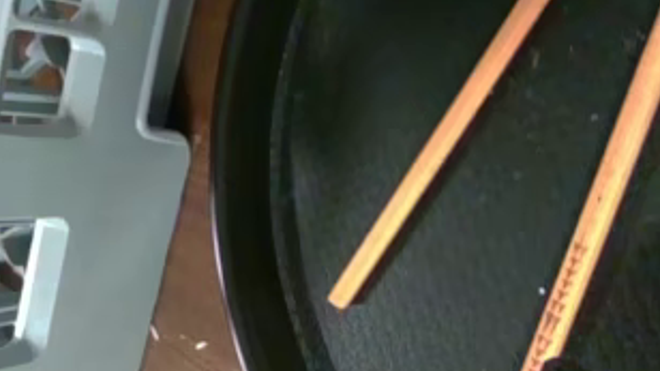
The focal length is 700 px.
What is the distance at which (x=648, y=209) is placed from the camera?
216 mm

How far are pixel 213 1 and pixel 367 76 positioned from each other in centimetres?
8.0

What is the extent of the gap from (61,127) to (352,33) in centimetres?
11.4

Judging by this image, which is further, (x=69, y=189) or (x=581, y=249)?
(x=69, y=189)

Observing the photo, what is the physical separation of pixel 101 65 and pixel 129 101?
0.070 feet

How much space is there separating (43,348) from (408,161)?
16.2 cm

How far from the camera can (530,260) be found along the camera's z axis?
23.3cm

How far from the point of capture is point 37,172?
24.0 cm

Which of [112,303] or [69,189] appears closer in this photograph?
[69,189]

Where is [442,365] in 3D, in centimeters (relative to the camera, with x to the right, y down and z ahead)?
(3.6, 6.0, 24.9)

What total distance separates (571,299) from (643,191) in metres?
0.037

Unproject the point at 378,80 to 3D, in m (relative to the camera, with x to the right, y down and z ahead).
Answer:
(0.016, -0.038, 0.255)

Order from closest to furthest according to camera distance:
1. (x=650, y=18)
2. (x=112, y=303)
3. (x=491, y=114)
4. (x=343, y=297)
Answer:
(x=650, y=18) → (x=491, y=114) → (x=343, y=297) → (x=112, y=303)

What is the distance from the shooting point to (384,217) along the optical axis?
0.249m

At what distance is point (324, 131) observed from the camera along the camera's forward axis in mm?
268

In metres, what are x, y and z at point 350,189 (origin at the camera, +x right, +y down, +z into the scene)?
(0.006, 0.001, 0.263)

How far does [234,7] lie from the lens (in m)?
0.261

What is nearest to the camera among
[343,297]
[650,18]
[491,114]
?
[650,18]

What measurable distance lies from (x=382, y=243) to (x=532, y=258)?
0.048m

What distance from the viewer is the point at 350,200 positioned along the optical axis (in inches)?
10.36

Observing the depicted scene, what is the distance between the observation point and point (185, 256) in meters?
0.308

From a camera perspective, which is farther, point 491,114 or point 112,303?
point 112,303

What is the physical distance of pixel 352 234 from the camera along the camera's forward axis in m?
0.263
